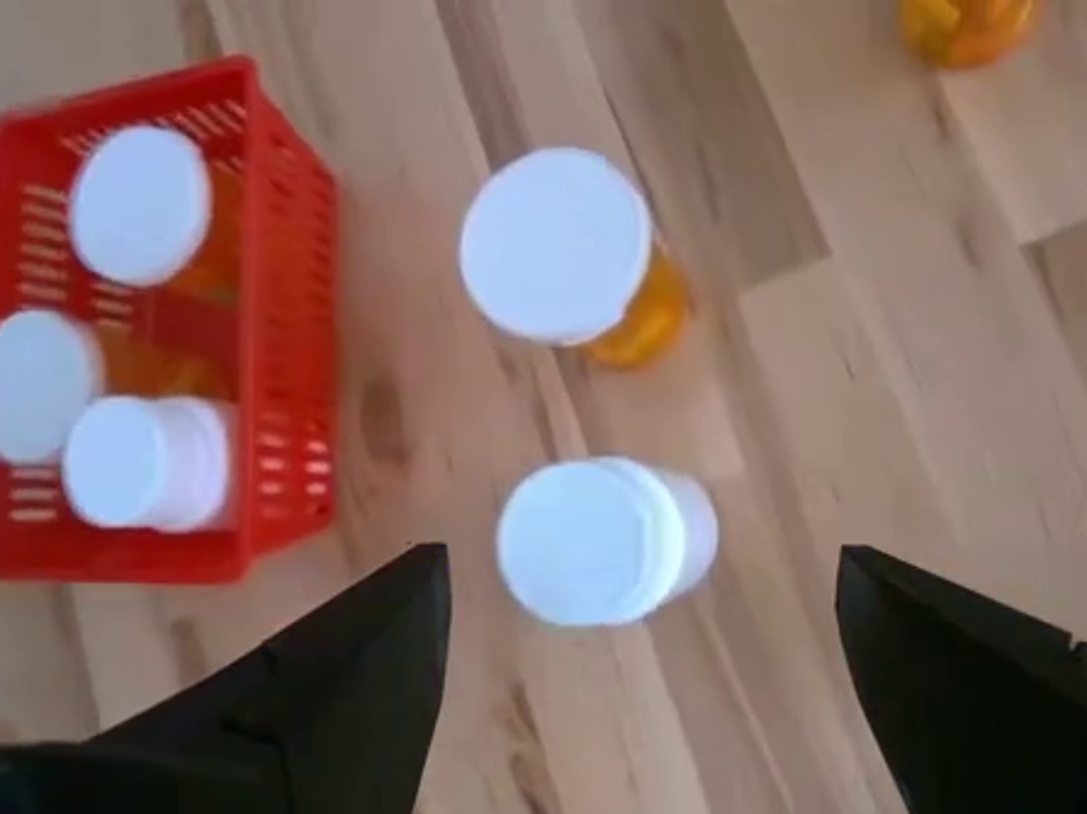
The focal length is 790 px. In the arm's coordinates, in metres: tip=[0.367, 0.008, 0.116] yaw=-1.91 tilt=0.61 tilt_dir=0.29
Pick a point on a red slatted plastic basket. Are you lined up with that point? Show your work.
Red slatted plastic basket: at (266, 338)
Spot straight below the gripper: (782, 556)
Offset right in the image ≈ -0.137 m
Offset up in the image ≈ 0.061 m
Image right, in the arm's axes = (cos(yaw), sin(yaw)) = (cos(-1.91), sin(-1.91)) = (-0.333, -0.943)
Image up, in the arm's axes = (-sin(yaw), cos(yaw)) = (0.943, -0.333)
Move = offset right × image right + offset up × image up = -0.137 × (-0.333, -0.943) + 0.061 × (0.943, -0.333) = (0.103, 0.109) m
Target = tip + move = (0.367, 0.008) + (0.103, 0.109) = (0.470, 0.117) m
Length of the move = √(0.103² + 0.109²) = 0.150 m
Lined up (within 0.02 m)? 0.150 ≥ 0.02, so no
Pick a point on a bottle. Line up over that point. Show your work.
Bottle: at (606, 530)
Spot straight below the gripper: (782, 556)
Offset right in the image ≈ -0.027 m
Offset up in the image ≈ 0.006 m
Image right, in the arm's axes = (cos(yaw), sin(yaw)) = (cos(-1.91), sin(-1.91)) = (-0.333, -0.943)
Image up, in the arm's axes = (-sin(yaw), cos(yaw)) = (0.943, -0.333)
Move = offset right × image right + offset up × image up = -0.027 × (-0.333, -0.943) + 0.006 × (0.943, -0.333) = (0.015, 0.023) m
Target = tip + move = (0.367, 0.008) + (0.015, 0.023) = (0.382, 0.031) m
Length of the move = √(0.015² + 0.023²) = 0.027 m
Lined up to begin with (within 0.02 m)? 0.027 ≥ 0.02, so no
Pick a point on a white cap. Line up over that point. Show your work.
White cap: at (558, 222)
Spot straight below the gripper: (782, 556)
Offset right in the image ≈ -0.039 m
Offset up in the image ≈ 0.076 m
Image right, in the arm's axes = (cos(yaw), sin(yaw)) = (cos(-1.91), sin(-1.91)) = (-0.333, -0.943)
Image up, in the arm's axes = (-sin(yaw), cos(yaw)) = (0.943, -0.333)
Move = offset right × image right + offset up × image up = -0.039 × (-0.333, -0.943) + 0.076 × (0.943, -0.333) = (0.085, 0.011) m
Target = tip + move = (0.367, 0.008) + (0.085, 0.011) = (0.452, 0.019) m
Length of the move = √(0.085² + 0.011²) = 0.086 m
Lined up to begin with (within 0.02 m)? 0.086 ≥ 0.02, so no
